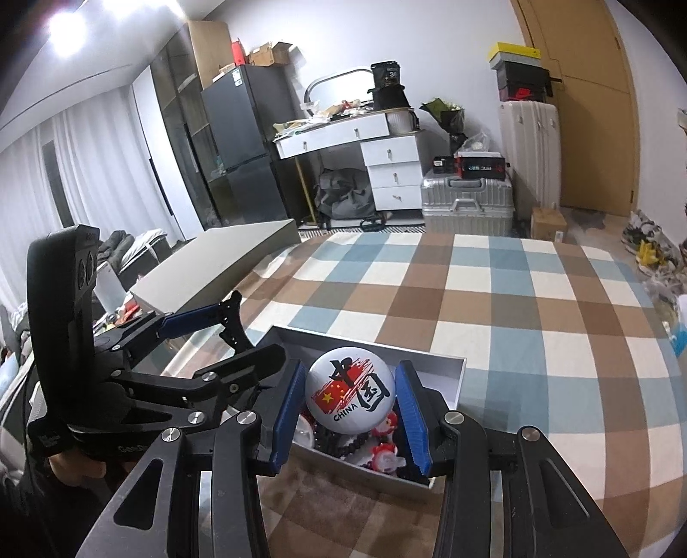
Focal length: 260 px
### Where along the depth axis is the point at [364, 501], counting from the camera? Roughly is fine. Tell me briefly.
The point at [364, 501] sits about 16 cm away.

### Can you see whether the point at [468, 180] or the point at [293, 461] is farther from the camera? Tell me briefly.
Farther: the point at [468, 180]

### Say the depth of the point at [262, 219]. Roughly is fine. Tell me briefly.
Depth: 201 cm.

### Which is nearer in depth, the point at [150, 174] or the point at [287, 200]? Tell me briefly.
The point at [287, 200], by the look of it.

### Please tell me the depth of the point at [263, 505] as seen from the camera. Roughly is fine. Tell me briefly.
About 16 cm.

